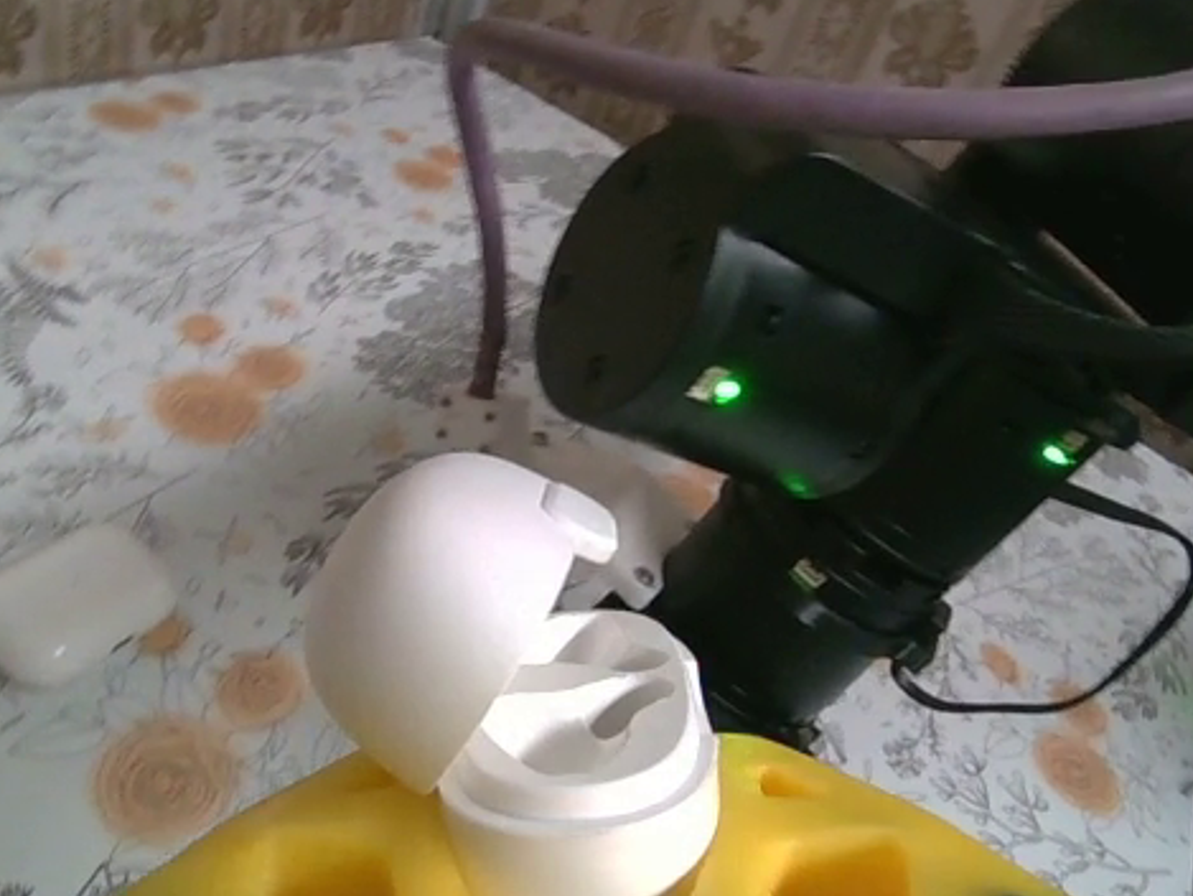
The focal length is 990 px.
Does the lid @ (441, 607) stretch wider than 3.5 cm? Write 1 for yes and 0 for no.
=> 0
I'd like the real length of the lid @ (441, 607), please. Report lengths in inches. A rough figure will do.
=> Roughly 1 in at its longest.
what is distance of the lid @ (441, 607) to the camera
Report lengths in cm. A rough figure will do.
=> About 7 cm from the camera.
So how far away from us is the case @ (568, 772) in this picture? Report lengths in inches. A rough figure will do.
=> The depth is 3 in.
